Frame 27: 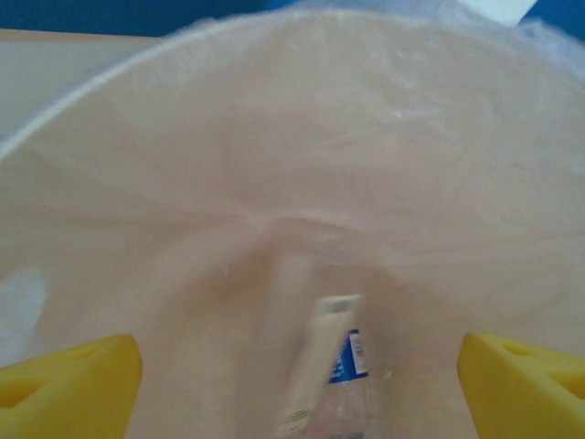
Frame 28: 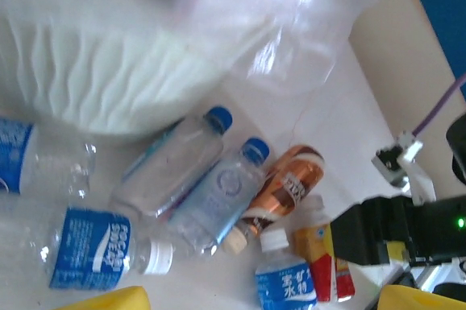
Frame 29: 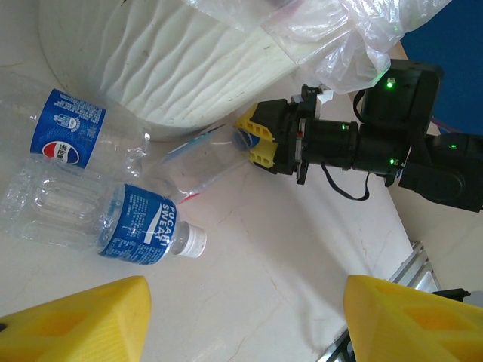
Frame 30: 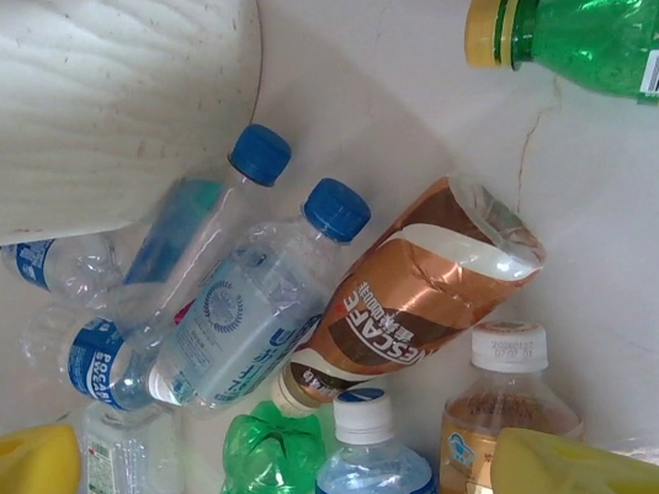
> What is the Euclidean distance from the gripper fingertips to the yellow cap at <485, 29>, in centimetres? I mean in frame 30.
18.2 centimetres from the fingertips.
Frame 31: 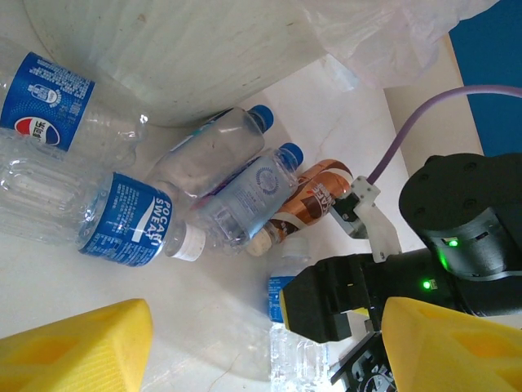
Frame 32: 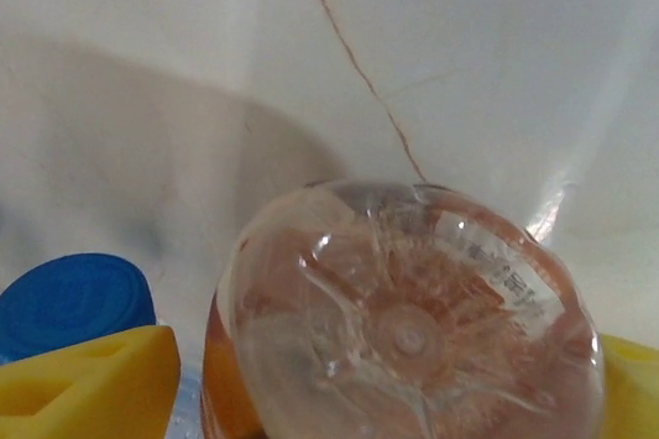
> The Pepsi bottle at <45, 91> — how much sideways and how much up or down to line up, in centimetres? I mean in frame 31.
Approximately 14.2 centimetres to the left and 4.4 centimetres up.
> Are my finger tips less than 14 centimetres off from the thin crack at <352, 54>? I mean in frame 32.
yes
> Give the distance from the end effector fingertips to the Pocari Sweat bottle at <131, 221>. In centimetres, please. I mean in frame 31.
Roughly 15.6 centimetres.
